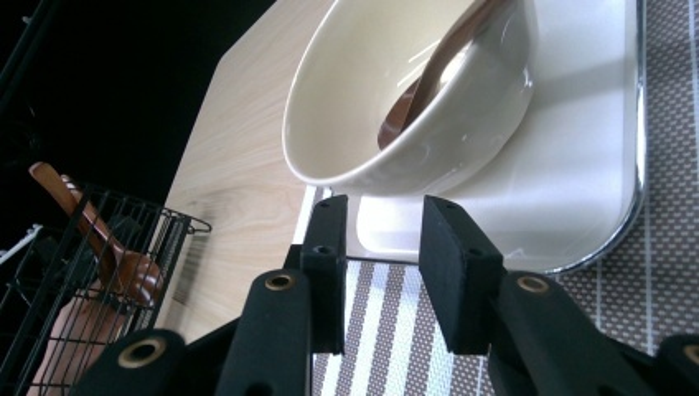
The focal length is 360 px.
The z-distance from the camera to the cream bowl at (482, 124) is 0.121 metres.
The white plate at (577, 174) lies at roughly 0.131 metres from the camera.
Weighing the point at (111, 246) against the point at (526, 141) for camera distance, the nearer is the point at (526, 141).
The depth of the point at (149, 301) is 0.373 metres.
In camera coordinates, the point at (610, 47) has a depth of 0.137 metres.
The point at (475, 320) sits 0.074 metres from the camera.
